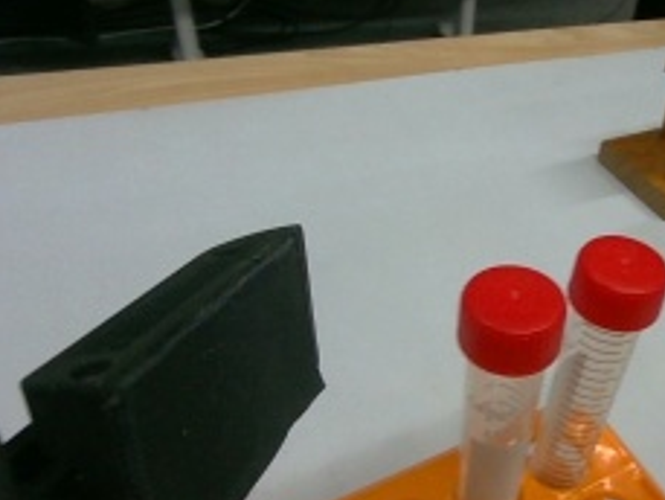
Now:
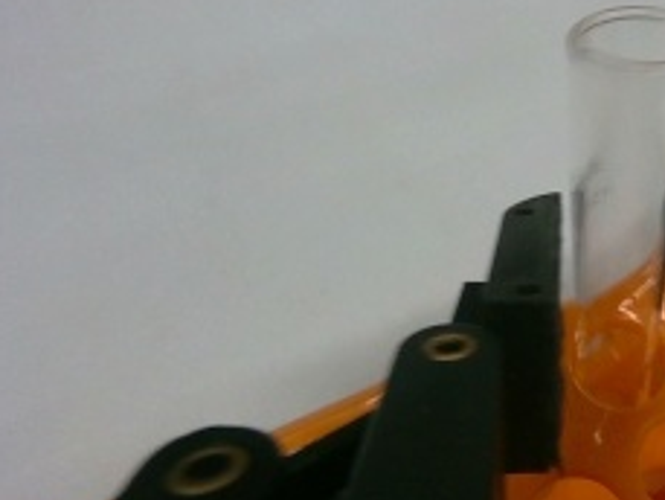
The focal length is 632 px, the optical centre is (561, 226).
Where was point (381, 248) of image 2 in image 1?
hidden
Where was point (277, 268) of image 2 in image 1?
hidden
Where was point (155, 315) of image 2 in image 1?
out of view
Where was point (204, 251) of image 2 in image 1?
hidden
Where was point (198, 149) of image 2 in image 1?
[51, 340]
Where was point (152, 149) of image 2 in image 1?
[0, 339]
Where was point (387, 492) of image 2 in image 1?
on the gripper
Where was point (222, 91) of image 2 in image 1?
[85, 282]
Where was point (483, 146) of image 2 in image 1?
[330, 339]
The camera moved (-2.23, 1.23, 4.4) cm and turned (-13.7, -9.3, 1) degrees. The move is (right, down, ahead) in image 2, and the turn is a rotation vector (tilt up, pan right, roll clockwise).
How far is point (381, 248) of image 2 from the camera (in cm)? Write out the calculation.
In image 1: hidden, so can't triangulate
Estimated depth ≈ 19.3 cm
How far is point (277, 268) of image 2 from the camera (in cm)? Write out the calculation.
In image 1: hidden, so can't triangulate
Estimated depth ≈ 18.7 cm
